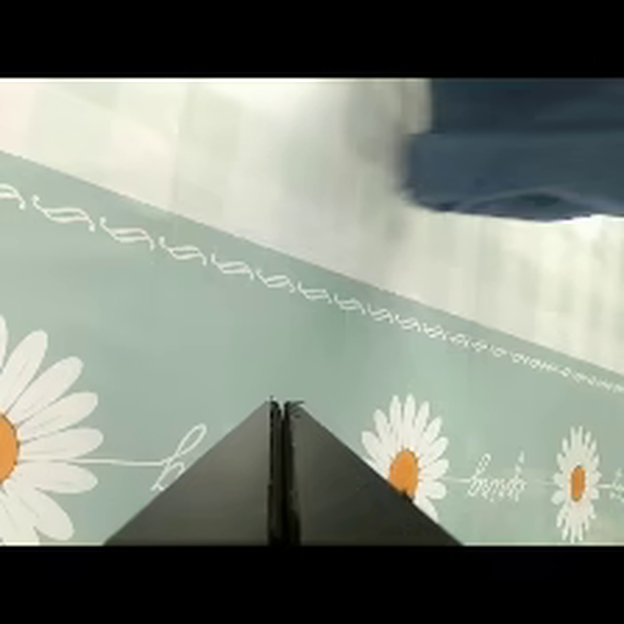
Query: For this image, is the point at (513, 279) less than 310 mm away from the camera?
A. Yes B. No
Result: B. No
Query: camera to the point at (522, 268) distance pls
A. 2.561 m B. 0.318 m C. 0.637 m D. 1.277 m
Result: C. 0.637 m
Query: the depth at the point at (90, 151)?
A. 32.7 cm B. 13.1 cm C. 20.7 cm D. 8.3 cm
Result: A. 32.7 cm
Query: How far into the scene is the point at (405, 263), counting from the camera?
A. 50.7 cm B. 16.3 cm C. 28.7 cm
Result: A. 50.7 cm
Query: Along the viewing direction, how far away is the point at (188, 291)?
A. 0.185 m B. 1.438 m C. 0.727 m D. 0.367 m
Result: D. 0.367 m
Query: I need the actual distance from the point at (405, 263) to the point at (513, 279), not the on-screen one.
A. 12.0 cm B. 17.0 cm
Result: B. 17.0 cm
